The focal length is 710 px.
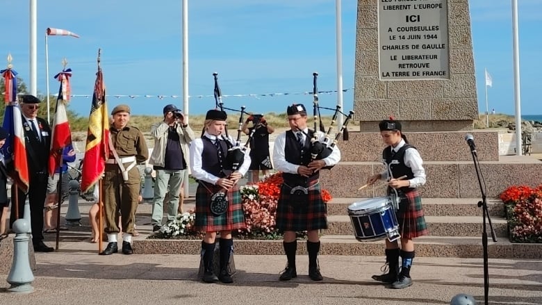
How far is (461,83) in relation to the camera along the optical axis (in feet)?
33.4

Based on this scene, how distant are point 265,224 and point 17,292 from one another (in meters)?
2.94

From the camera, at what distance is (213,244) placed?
664cm

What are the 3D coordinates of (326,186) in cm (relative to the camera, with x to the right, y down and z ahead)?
(74, 46, 949)

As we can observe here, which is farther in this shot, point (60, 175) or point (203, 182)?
point (60, 175)

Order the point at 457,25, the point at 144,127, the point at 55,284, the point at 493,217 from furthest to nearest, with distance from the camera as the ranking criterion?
the point at 144,127, the point at 457,25, the point at 493,217, the point at 55,284

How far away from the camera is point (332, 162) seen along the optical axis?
6.50 m

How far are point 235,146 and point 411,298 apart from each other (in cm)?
208

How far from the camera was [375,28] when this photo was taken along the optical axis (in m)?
10.3

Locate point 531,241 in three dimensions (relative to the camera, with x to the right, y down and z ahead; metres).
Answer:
(2.81, 0.96, 7.65)

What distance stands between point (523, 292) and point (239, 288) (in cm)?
243

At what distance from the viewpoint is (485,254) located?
5.12 metres

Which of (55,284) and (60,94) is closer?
(55,284)

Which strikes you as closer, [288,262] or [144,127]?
[288,262]

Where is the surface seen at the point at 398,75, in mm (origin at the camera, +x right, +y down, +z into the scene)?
(1867, -1129, 10359)

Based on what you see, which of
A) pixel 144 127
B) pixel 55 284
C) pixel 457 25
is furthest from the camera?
pixel 144 127

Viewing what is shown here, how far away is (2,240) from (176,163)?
9.92ft

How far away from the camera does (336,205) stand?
8.91 meters

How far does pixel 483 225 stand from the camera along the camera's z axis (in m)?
5.18

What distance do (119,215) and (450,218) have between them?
4.07 m

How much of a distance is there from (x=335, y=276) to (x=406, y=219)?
3.07 feet

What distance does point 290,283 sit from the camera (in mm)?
6488

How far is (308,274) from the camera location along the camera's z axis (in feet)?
22.0
